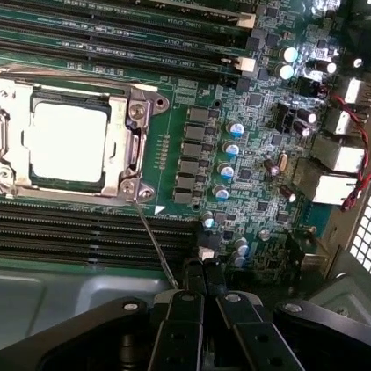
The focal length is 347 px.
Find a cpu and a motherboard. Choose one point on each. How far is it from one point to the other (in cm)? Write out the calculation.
Cpu: at (68, 141), depth: about 18.8 cm
Motherboard: at (263, 138), depth: about 20.8 cm
Gap across the image: about 11.1 cm
Depth gap = 20.8 - 18.8 = 2.0 cm
Distance = sqrt(gap across the image^2 + depth gap^2) = sqrt(11.1^2 + 2.0^2) = 11.3 cm
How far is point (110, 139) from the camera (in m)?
0.191
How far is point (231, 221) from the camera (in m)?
0.226
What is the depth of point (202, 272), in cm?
13.4
